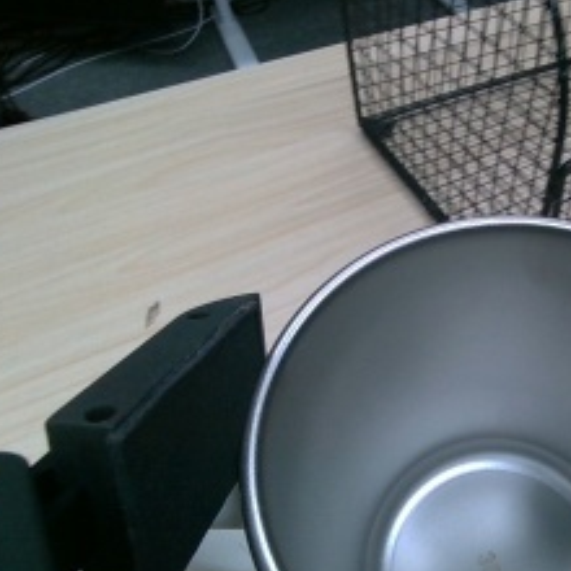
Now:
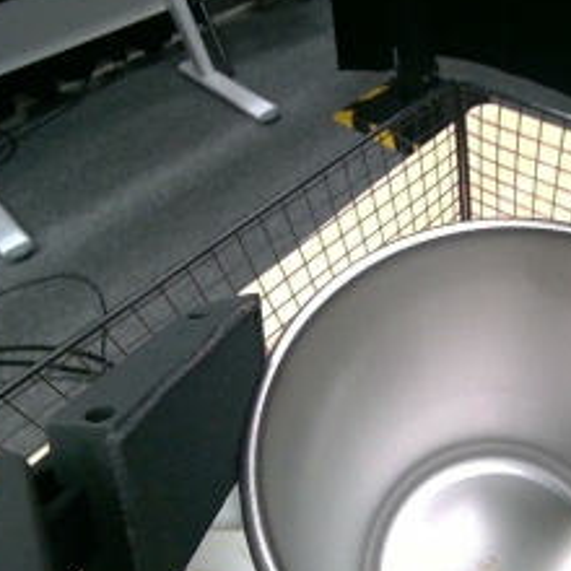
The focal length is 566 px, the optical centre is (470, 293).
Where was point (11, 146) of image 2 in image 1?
[264, 3]
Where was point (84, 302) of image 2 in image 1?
hidden
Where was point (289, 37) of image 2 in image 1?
out of view
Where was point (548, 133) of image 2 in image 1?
out of view
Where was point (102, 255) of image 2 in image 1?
hidden
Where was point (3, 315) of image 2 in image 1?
hidden
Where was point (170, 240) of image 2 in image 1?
hidden
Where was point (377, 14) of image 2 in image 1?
out of view
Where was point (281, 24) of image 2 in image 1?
out of view
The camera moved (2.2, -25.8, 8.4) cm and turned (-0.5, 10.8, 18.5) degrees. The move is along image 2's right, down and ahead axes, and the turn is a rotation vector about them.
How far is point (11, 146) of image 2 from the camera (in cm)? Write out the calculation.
Same point in image 1: (264, 3)
Lens distortion: small
Without the rotation = (264, 3) rotated by (0.5, -10.8, -18.5) degrees = (37, 72)
Parallax in y = 72 − 146 = -74 px
Pixels from centre = 72 − 293 = -221 px
Depth = (focal length × move down − pixels from centre × move ahead) ÷ parallax = (566 × (-25.8) − (-221) × 8.4) ÷ (-74) = (-14602.8 − (-1856.4)) ÷ (-74) = -12746.4 ÷ (-74) = 172.2 cm
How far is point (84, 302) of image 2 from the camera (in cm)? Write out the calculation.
Same point in image 1: hidden, so can't triangulate
Estimated depth ≈ 127.8 cm
